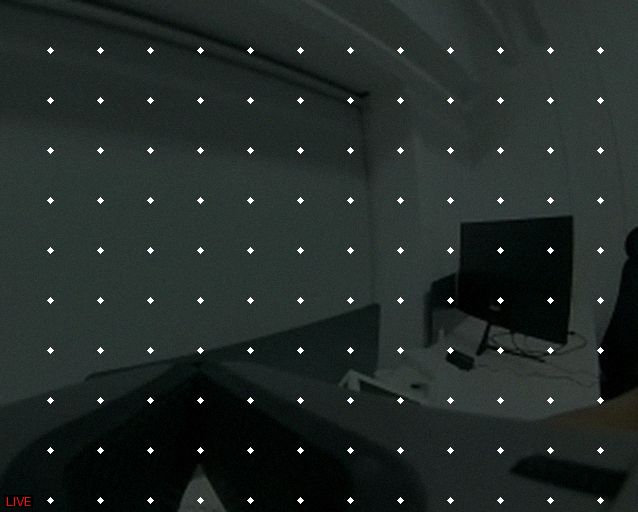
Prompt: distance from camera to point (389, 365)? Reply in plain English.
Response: Depth: 1.5 meters.

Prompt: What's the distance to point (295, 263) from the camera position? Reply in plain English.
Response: 1.1 meters.

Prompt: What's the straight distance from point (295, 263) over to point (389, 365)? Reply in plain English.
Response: It's about 0.6 meters.

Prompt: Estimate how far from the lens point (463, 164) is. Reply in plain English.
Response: Maybe 2.0 meters.

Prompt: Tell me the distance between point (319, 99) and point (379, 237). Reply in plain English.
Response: Best guess: 0.6 meters.

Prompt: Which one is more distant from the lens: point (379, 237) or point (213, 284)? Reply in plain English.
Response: It would be point (379, 237).

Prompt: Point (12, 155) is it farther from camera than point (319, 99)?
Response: No.

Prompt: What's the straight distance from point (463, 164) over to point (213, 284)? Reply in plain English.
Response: ~1.7 meters

